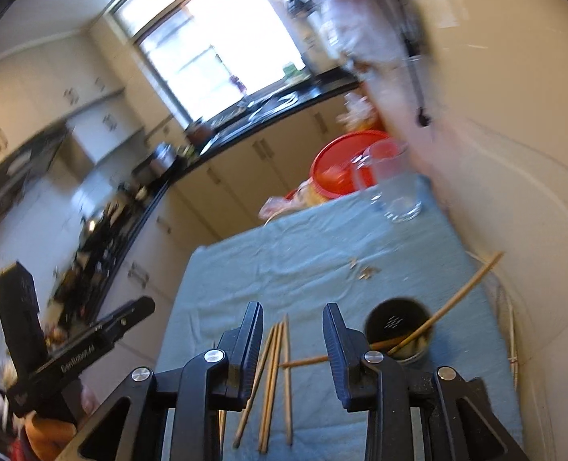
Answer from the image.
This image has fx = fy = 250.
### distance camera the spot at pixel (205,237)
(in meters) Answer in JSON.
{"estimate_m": 1.87}

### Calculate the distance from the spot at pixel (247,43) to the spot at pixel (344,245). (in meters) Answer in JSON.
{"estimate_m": 1.87}

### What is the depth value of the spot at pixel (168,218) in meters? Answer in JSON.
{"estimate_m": 1.55}

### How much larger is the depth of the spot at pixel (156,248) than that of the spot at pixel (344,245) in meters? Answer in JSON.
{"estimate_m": 0.87}

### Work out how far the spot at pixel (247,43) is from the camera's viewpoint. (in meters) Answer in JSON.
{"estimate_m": 1.51}

